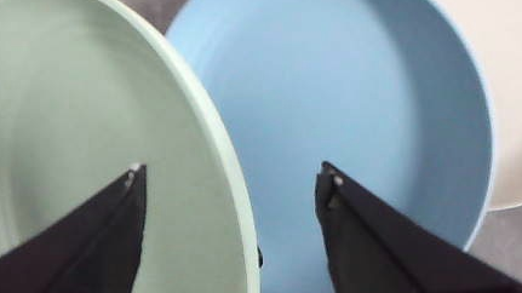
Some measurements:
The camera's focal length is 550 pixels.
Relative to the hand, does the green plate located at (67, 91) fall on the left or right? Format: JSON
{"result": "left"}
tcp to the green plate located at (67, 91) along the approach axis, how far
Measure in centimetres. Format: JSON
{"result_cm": 11.5}
